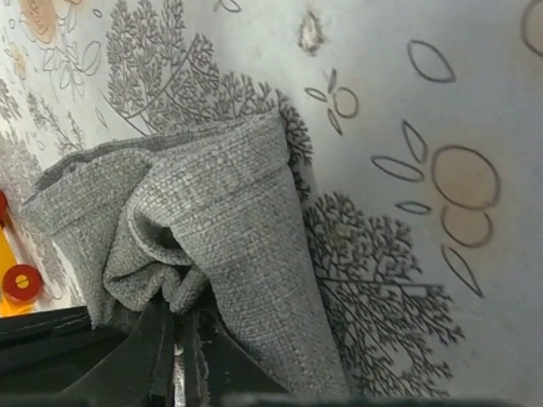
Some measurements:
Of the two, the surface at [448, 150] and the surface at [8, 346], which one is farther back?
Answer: The surface at [8, 346]
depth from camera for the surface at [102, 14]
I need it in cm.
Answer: ~15.9cm
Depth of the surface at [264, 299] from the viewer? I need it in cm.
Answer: ~11.2cm
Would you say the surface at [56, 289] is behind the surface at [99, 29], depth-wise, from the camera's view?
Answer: Yes
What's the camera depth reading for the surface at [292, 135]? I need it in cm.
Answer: ~11.3cm
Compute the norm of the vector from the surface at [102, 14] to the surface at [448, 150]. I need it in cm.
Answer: ~11.6cm
